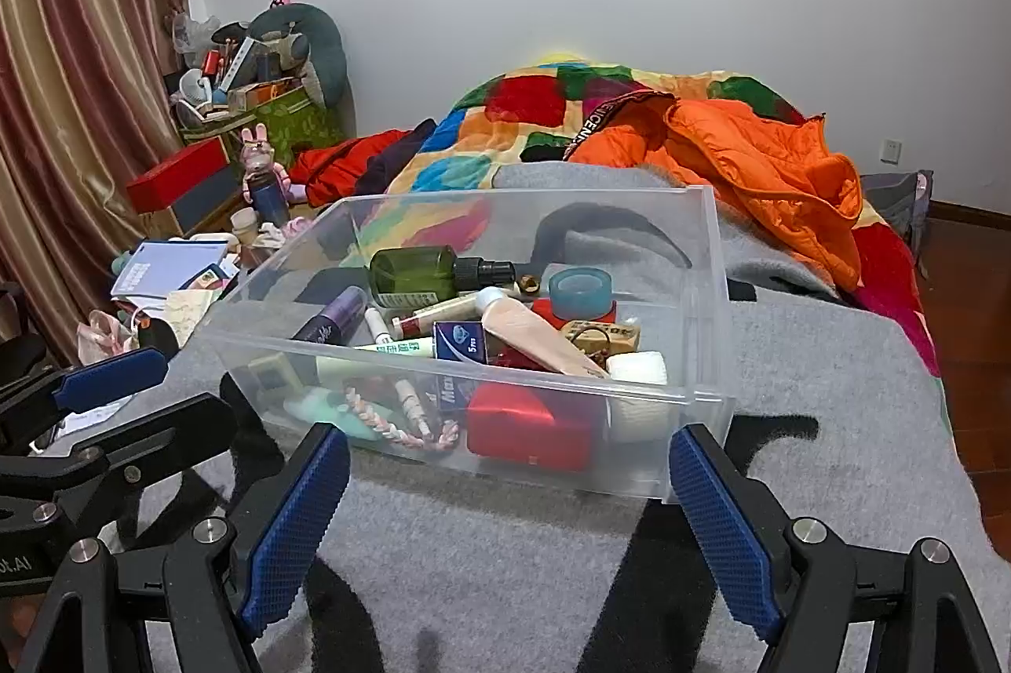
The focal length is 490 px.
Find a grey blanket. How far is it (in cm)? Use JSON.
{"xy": [482, 641], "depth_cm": 14.8}
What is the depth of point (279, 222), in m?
1.157
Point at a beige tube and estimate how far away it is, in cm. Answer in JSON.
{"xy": [504, 318], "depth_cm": 26.6}
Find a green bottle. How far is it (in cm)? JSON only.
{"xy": [417, 276], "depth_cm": 31.0}
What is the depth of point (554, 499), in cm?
20.0
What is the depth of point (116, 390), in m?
0.162
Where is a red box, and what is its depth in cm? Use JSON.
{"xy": [190, 166], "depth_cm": 106.5}
